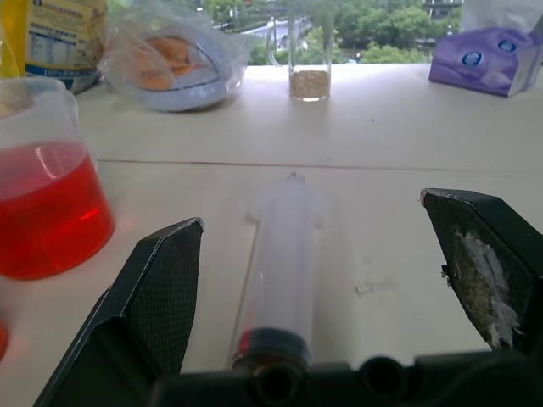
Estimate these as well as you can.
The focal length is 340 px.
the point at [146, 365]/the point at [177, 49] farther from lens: The point at [177, 49]
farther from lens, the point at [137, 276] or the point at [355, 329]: The point at [355, 329]
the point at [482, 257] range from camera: 7cm
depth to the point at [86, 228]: 21cm
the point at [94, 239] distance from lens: 21cm
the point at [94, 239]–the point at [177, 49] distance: 31cm
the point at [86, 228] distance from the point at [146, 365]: 17cm
